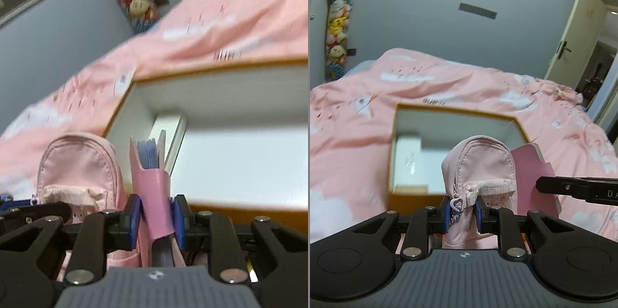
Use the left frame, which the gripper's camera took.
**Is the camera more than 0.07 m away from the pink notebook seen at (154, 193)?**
Yes.

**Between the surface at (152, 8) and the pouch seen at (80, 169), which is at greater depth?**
The surface at (152, 8).

